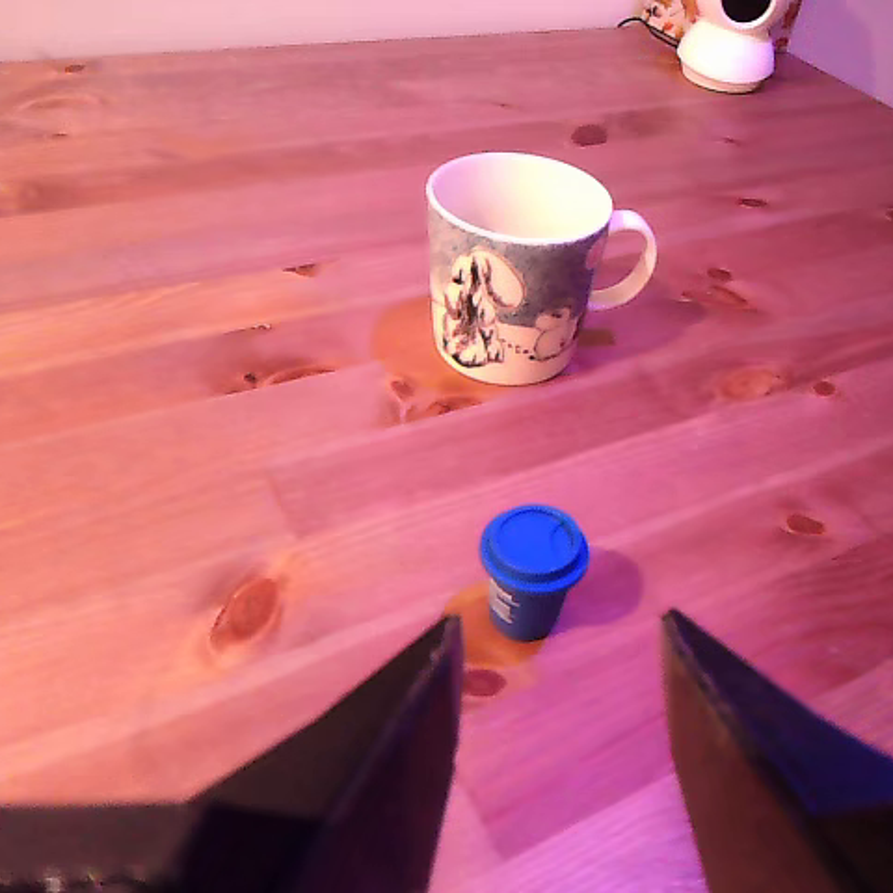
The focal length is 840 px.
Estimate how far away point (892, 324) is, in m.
0.482
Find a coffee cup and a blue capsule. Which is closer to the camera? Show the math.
Coffee cup: pixel (516, 270), depth ≈ 35.4 cm
Blue capsule: pixel (533, 572), depth ≈ 26.8 cm
Compare the depths: 26.8 < 35.4
Closer to the camera: blue capsule
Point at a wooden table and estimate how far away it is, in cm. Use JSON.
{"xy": [149, 464], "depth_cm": 34.1}
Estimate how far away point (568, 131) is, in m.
0.627
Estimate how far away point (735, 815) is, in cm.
9.0
